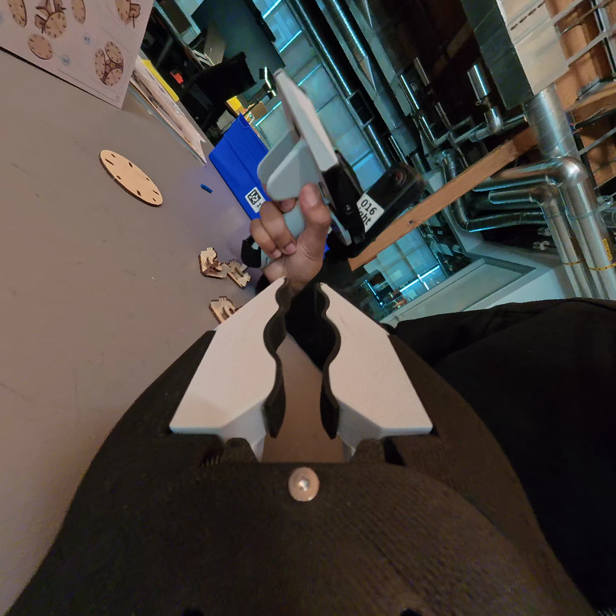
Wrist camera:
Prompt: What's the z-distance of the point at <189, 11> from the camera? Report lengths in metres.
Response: Approximately 4.876 m

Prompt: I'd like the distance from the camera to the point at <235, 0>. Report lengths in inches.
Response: Approximately 176.8 in

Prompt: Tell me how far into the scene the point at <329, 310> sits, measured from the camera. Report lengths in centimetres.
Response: Approximately 10.9 cm

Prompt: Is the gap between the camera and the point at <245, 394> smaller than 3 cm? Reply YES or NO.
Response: NO

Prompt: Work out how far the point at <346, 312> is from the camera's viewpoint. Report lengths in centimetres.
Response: Approximately 10.7 cm

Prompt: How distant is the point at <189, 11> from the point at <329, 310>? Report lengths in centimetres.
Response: Approximately 768.0 cm

